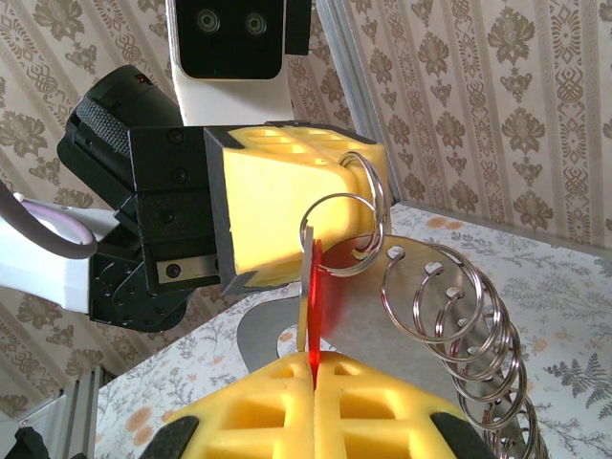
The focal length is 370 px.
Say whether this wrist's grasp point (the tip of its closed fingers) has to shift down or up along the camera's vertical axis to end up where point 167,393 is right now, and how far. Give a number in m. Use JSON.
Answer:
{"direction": "down", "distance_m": 0.221}

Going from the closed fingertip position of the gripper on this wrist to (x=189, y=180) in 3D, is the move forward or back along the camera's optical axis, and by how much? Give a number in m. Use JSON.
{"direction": "forward", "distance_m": 0.054}

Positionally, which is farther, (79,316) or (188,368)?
(79,316)

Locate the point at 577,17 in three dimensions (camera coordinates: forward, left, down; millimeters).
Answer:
(427, -310, -244)

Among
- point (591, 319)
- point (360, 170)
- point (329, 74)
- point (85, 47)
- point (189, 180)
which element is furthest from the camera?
point (329, 74)

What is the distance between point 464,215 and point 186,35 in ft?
2.263

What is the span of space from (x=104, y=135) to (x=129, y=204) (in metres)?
0.043

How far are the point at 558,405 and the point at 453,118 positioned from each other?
473mm

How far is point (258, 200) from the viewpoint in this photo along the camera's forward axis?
0.316 ft

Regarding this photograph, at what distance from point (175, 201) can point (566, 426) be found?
395mm

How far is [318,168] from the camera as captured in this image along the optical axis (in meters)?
0.088

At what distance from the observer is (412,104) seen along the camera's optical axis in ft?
2.381

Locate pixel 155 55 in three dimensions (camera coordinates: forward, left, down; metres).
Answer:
(0.650, 0.270, -0.304)

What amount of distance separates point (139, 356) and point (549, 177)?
0.806m

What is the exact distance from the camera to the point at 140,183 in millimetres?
140

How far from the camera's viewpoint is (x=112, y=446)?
526 mm

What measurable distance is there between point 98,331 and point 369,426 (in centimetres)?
78.4

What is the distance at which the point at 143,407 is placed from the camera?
572 millimetres

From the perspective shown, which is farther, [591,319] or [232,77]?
[591,319]

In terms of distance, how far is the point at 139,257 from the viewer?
239mm

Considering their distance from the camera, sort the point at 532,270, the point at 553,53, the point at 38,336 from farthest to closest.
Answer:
the point at 38,336 → the point at 532,270 → the point at 553,53

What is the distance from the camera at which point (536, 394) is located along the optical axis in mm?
373

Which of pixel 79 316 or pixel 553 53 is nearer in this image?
pixel 553 53

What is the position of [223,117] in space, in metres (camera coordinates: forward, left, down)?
(0.161, 0.037, -0.049)

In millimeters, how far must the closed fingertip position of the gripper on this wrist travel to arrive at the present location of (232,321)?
625

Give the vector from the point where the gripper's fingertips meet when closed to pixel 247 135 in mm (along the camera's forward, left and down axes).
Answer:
(27, 21, -66)

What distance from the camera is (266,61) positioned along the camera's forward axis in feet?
0.498
